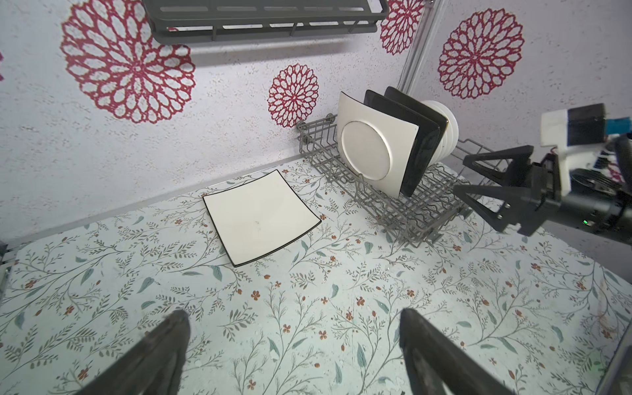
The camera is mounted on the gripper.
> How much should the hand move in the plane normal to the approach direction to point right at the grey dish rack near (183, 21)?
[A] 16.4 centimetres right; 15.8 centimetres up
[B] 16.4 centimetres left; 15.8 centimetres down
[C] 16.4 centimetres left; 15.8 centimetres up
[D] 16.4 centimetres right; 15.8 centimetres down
[C]
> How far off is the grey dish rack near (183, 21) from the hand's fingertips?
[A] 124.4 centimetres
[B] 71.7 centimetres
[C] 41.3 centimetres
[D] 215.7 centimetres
[C]
